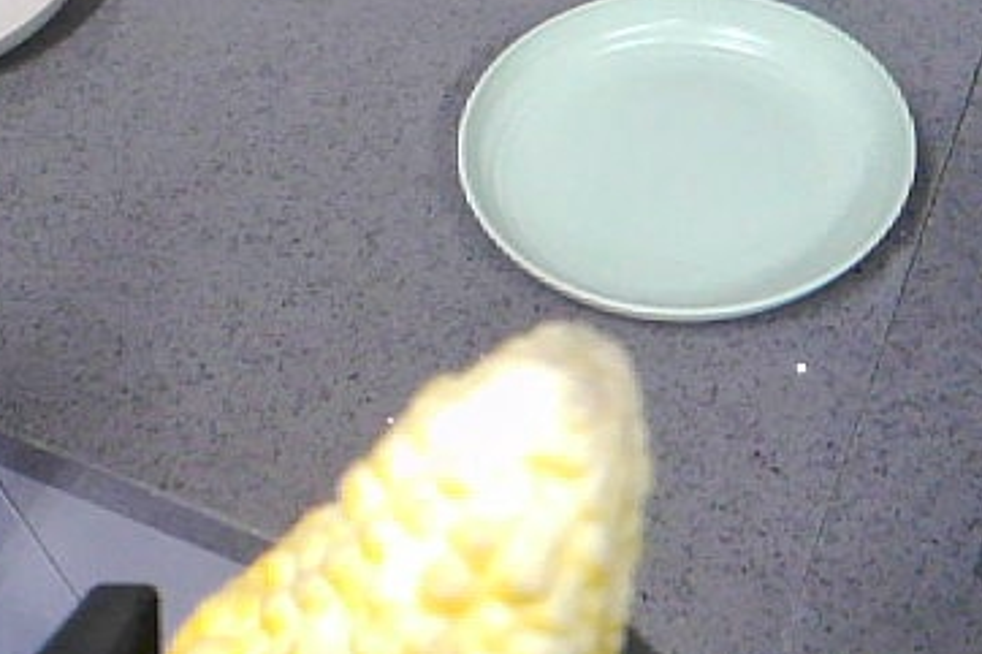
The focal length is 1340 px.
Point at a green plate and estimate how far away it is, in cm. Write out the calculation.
Position in the image: (690, 150)
Edge pixels: (459, 154), (915, 154)
Span in pixels = 915 − 459 = 456 px
True span ≈ 19.3 cm
Distance from the camera = focal length × true span / span in pixels = 1340 × 19.3 / 456 = 56.7 cm
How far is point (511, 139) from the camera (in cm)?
63.0
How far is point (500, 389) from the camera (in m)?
0.099
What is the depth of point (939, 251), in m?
0.571
